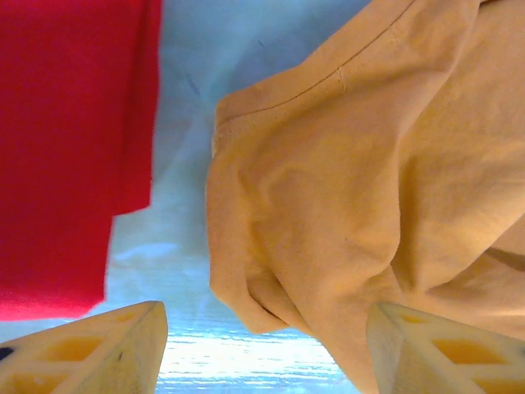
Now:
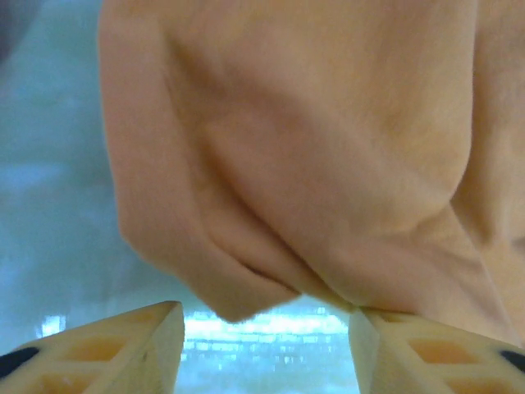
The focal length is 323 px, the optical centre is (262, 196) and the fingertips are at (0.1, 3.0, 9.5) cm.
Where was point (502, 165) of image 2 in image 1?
[424, 241]
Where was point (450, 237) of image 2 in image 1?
[387, 287]
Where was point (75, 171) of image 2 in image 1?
[183, 246]
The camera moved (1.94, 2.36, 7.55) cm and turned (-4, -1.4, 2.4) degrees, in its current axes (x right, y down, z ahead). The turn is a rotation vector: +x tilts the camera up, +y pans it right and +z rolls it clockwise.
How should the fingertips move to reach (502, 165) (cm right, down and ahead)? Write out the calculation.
In image 1: (424, 241)
Lens distortion: small
Without the rotation = (424, 241) rotated by (4, 1.4, -2.4) degrees = (434, 212)
Parallax in x = 434 - 502 = -68 px
Pixels from centre = 434 - 262 = 172 px
Depth = (focal length × move right - pixels from centre × move ahead) / parallax = (323 × 1.94 - 172 × 7.55) / (-68) = (626.62 - 1298.6) / (-68) = -671.98 / (-68) = 9.9 cm
Right of the camera = (x - centre x) × depth / focal length = (502 - 262) × 9.9 / 323 = 7.4 cm
Down from the camera = (y - centre y) × depth / focal length = (165 - 196) × 9.9 / 323 = -1.0 cm
From the fingertips = (right, down, depth) - fingertips = (7.4, -1.0, 9.9) - (0.1, 3.0, 9.5) = (7.3, -4.0, 0.4) cm
Between the fingers? no
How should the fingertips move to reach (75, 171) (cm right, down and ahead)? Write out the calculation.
In image 1: (183, 246)
Lens distortion: small
Without the rotation = (183, 246) rotated by (4, 1.4, -2.4) degrees = (194, 226)
Parallax in x = 194 - 75 = 119 px
Pixels from centre = 194 - 262 = -68 px
Depth = (focal length × move right - pixels from centre × move ahead) / parallax = (323 × 1.94 - (-68) × 7.55) / 119 = (626.62 - (-513.4)) / 119 = 1140.02 / 119 = 9.6 cm
Right of the camera = (x - centre x) × depth / focal length = (75 - 262) × 9.6 / 323 = -5.6 cm
Down from the camera = (y - centre y) × depth / focal length = (171 - 196) × 9.6 / 323 = -0.7 cm
From the fingertips = (right, down, depth) - fingertips = (-5.6, -0.7, 9.6) - (0.1, 3.0, 9.5) = (-5.7, -3.7, 0.1) cm
Between the fingers? no
